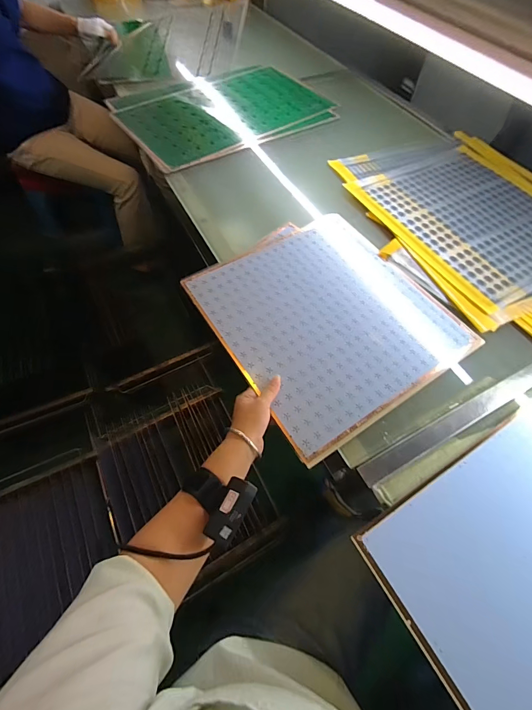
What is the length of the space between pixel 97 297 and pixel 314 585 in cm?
97.6

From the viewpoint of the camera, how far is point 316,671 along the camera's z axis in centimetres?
44.1

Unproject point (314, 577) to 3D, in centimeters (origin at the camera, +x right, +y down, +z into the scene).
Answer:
(7.3, 33.5, 53.0)

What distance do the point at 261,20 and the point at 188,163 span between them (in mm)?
1185

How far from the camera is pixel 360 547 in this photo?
1.446ft

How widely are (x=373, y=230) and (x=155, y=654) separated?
760 millimetres

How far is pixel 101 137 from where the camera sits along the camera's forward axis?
1.290 meters

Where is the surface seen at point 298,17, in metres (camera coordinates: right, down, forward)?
(0.130, -1.370, 1.307)

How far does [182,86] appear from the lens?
98.9cm

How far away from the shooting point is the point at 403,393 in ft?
1.789

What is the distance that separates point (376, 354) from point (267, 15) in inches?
66.32

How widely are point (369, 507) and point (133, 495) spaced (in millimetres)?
522

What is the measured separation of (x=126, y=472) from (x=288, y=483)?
47.4 cm

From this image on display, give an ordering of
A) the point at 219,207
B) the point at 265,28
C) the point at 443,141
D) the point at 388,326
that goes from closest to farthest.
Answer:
the point at 388,326
the point at 219,207
the point at 443,141
the point at 265,28

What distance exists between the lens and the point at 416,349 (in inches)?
23.21

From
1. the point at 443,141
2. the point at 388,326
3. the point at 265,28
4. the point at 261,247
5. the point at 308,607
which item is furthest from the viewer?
the point at 265,28

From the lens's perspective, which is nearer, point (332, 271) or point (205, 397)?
point (332, 271)

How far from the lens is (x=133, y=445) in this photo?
844mm

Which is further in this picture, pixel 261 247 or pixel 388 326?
pixel 261 247

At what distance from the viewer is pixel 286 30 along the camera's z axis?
1414 millimetres

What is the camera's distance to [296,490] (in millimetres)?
1030

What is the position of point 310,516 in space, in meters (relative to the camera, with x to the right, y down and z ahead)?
(0.127, 0.460, 0.997)

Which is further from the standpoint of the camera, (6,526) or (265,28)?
(265,28)
